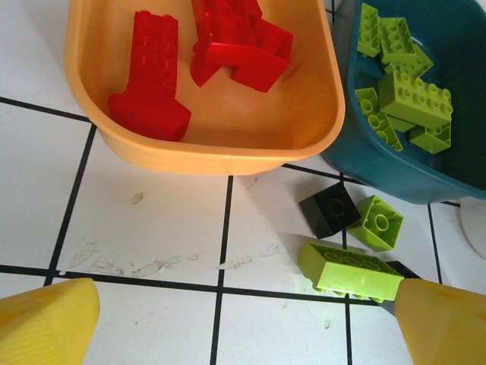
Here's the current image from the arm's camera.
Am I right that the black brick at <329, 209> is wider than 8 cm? no
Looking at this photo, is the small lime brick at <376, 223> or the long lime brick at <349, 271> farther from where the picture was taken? the small lime brick
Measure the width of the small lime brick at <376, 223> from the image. 3.5 cm
